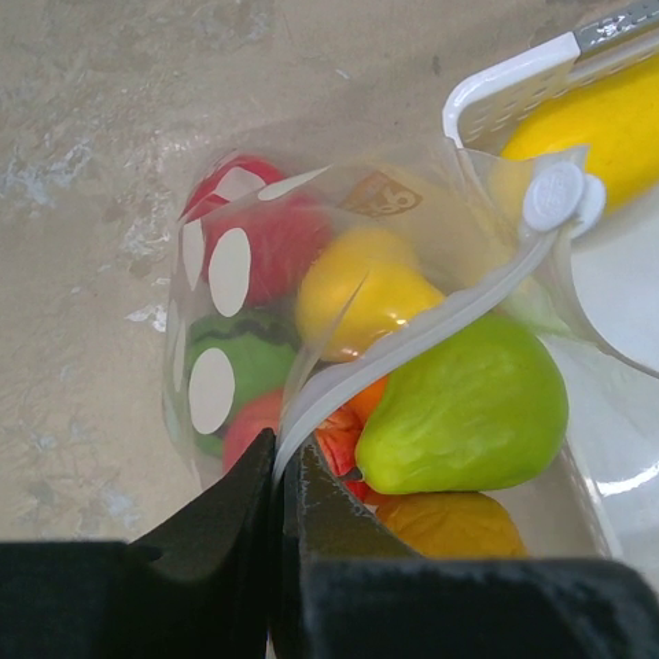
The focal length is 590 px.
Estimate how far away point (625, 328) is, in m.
0.332
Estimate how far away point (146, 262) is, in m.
0.361
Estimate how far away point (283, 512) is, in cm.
8.8
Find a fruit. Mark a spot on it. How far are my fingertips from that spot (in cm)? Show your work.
Where the fingertips would meet: pixel (287, 431), depth ≈ 14.8 cm
Fruit: pixel (632, 116), depth ≈ 27.7 cm
Ahead = object depth - fingertip depth = 27.7 - 14.8 = 12.9 cm
Right of the fingertips ≈ 15.6 cm
Down from the fingertips ≈ -12.8 cm
Straight-line distance = √(ahead² + right² + down²) = √(12.9² + 15.6² + (-12.8)²) = 24.0 cm
